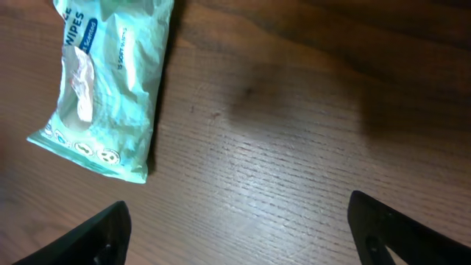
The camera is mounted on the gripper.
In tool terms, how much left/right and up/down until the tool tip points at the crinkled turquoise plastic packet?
3.0 inches to the left; 0.6 inches up
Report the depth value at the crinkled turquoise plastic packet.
5.3 inches
